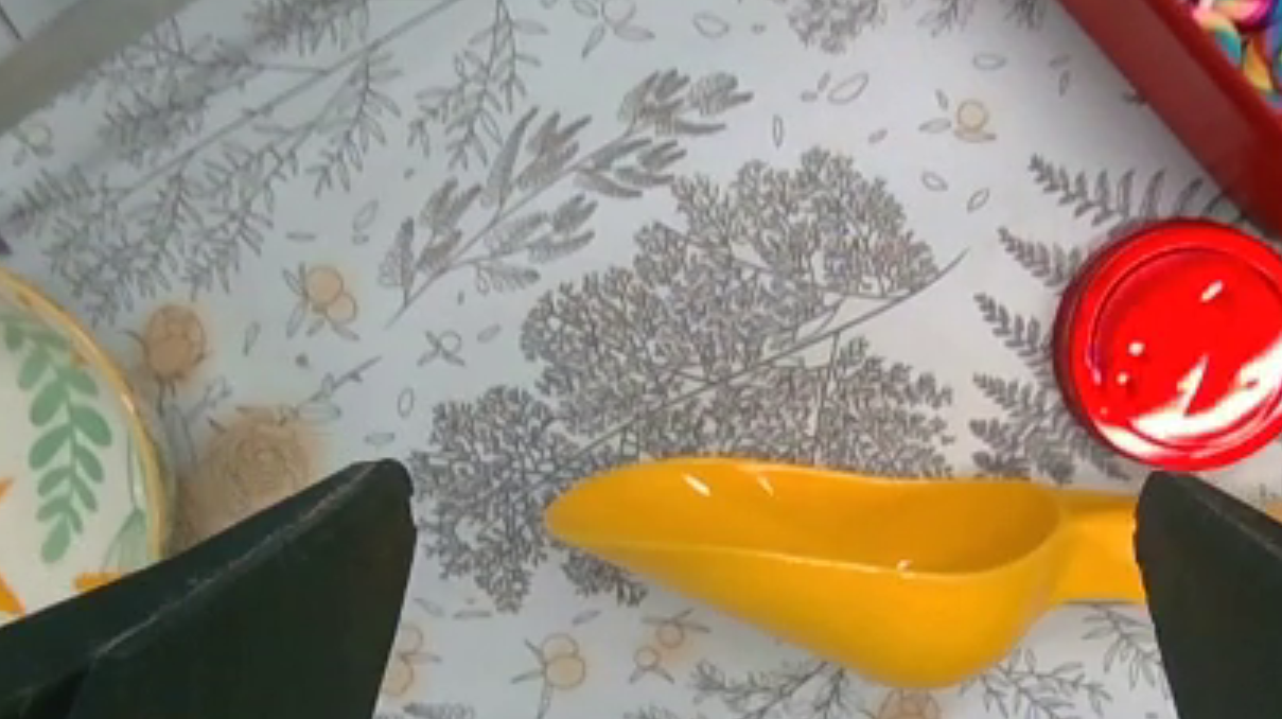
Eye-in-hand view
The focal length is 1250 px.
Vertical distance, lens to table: 324 millimetres
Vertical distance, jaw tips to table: 177 millimetres
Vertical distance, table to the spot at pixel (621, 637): 0 millimetres
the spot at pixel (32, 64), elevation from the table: 58 millimetres
